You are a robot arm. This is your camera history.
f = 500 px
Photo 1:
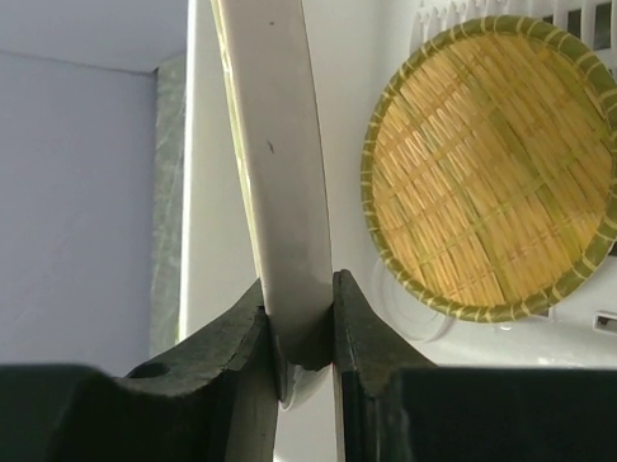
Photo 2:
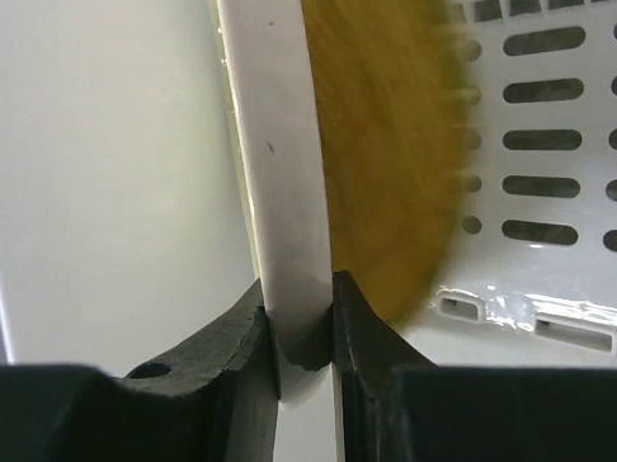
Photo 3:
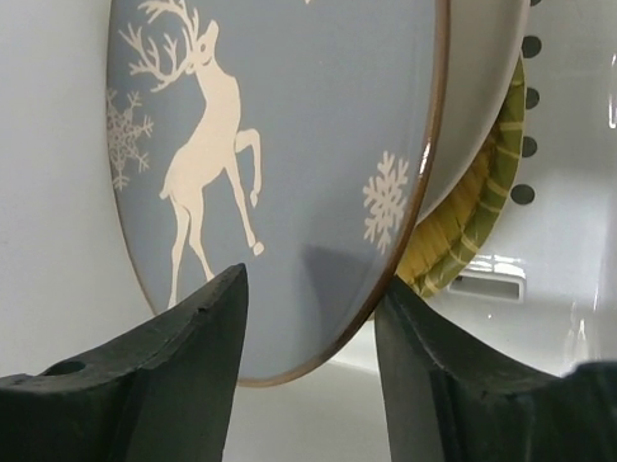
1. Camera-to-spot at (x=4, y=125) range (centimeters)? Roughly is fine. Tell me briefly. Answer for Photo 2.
22cm from the camera.
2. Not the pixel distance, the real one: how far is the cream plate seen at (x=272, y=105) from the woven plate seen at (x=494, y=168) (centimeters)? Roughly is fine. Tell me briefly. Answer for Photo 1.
Roughly 23cm.
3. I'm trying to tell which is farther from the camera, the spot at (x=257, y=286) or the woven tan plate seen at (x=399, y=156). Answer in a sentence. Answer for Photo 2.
The more distant is the woven tan plate seen at (x=399, y=156).
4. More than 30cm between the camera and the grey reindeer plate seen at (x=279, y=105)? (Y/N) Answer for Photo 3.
N
